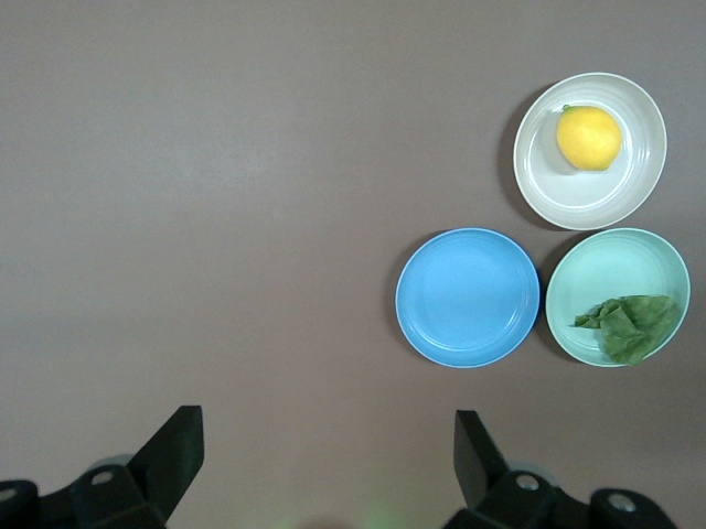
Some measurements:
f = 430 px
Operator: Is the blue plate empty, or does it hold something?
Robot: It is empty.
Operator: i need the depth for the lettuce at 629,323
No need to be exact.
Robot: 0.59 metres
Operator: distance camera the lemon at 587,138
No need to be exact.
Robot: 0.50 metres
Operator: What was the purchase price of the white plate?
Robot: The purchase price of the white plate cannot be determined from the photo.
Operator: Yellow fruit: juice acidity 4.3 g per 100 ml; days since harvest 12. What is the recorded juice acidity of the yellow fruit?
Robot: The recorded juice acidity of the yellow fruit is 4.3 g per 100 ml.
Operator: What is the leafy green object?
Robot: It appears to be a piece of lettuce or a similar leafy vegetable.
